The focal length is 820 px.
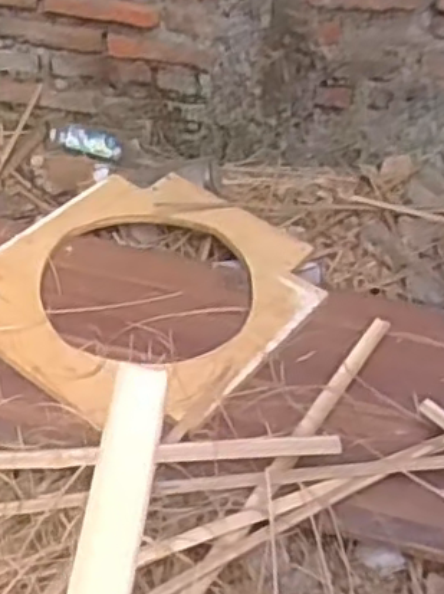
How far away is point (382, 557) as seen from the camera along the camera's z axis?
1055 mm

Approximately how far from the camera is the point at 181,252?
1415mm

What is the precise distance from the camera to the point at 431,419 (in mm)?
1099

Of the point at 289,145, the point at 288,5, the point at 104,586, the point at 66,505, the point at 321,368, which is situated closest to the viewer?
the point at 104,586

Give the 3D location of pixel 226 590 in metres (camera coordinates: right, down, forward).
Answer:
(0.004, 0.349, 0.981)

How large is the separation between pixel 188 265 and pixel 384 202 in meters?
0.423

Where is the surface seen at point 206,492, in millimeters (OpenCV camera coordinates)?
(-20, 243, 1023)

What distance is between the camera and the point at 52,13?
147.9 cm

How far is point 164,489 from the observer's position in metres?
1.017

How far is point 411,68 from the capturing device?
1.521m

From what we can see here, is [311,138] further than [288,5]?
Yes

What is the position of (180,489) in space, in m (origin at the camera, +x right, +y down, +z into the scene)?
(-0.052, 0.238, 1.016)

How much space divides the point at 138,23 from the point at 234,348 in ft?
2.141

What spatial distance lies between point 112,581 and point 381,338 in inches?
37.71

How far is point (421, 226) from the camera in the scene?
1470mm

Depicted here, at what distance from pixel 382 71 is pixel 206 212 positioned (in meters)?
0.446

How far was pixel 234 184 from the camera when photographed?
1544 millimetres

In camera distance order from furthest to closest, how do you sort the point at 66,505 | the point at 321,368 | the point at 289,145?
1. the point at 289,145
2. the point at 321,368
3. the point at 66,505

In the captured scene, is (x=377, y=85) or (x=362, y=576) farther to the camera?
(x=377, y=85)

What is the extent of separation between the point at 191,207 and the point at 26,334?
353mm

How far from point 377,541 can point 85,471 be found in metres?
0.366

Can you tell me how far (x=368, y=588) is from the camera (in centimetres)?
102.6
